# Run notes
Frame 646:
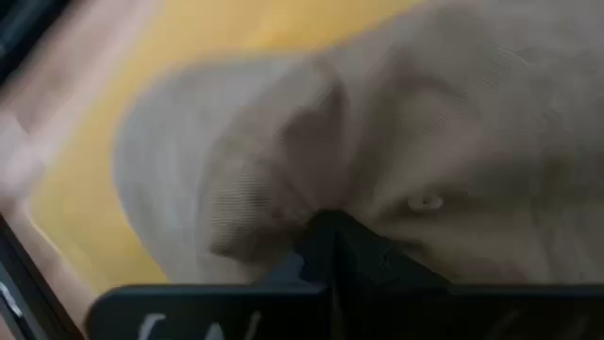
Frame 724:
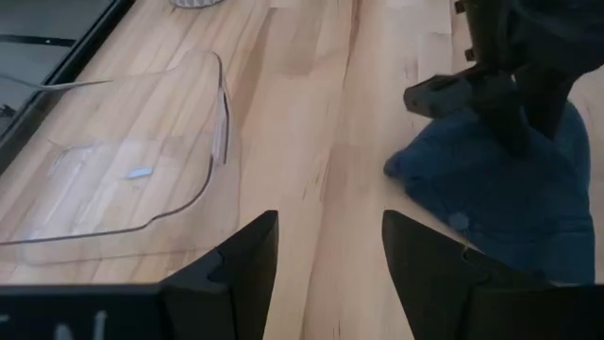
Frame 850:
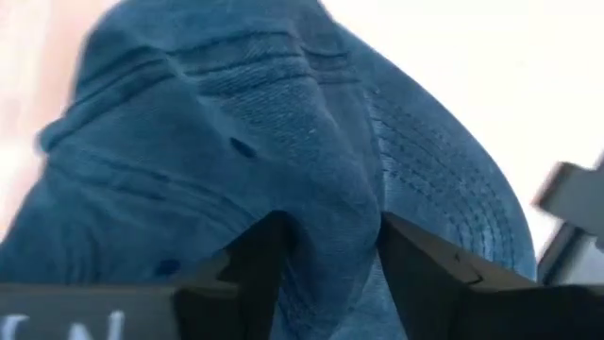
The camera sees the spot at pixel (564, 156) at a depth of 15.5 centimeters.
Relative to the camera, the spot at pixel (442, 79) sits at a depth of 13.7 centimeters.
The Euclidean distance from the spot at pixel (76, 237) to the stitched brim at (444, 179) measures 13.9 centimeters.
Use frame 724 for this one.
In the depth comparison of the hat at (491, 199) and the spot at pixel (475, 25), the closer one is the spot at pixel (475, 25).
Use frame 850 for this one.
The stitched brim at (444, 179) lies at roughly 11.3 centimeters from the camera.
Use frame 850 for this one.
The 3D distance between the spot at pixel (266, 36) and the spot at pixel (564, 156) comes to 16.0 centimeters.
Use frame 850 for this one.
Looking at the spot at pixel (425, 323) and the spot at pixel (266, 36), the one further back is the spot at pixel (266, 36).
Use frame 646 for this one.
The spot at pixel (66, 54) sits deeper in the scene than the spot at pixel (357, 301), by 20.8 centimeters.
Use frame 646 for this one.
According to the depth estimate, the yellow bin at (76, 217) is 23.6 centimeters from the camera.
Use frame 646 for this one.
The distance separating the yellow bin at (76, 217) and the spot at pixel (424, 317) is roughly 27.5 centimeters.
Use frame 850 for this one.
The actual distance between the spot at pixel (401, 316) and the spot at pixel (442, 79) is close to 10.3 centimeters.
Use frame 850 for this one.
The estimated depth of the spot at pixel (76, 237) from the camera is 11.3 centimeters.
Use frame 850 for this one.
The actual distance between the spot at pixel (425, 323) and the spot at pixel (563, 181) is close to 13.3 centimeters.
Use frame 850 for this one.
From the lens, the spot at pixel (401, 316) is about 8.7 centimeters away.
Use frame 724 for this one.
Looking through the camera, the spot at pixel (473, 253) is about 7.0 centimeters away.
